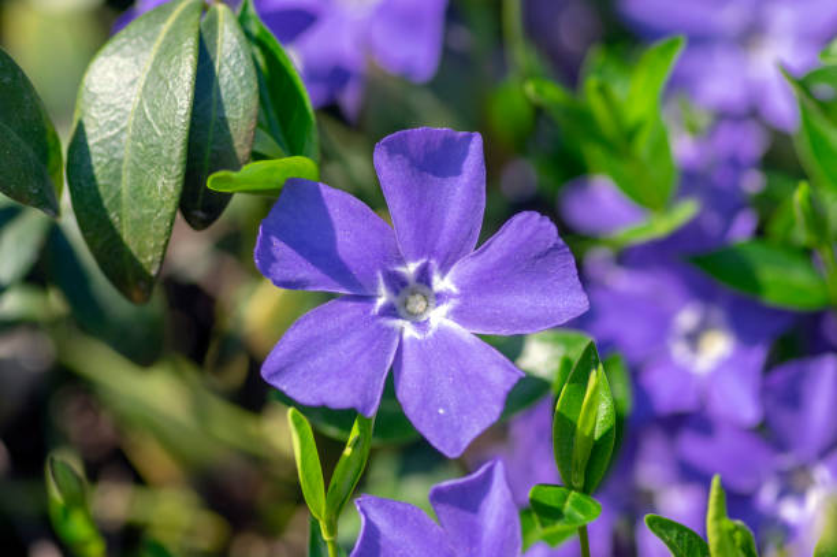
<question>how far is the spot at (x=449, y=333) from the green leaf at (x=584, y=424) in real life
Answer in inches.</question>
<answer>0.7 inches.</answer>
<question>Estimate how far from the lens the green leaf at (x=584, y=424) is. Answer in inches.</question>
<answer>5.2 inches.</answer>
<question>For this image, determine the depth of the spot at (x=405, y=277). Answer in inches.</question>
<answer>5.8 inches.</answer>
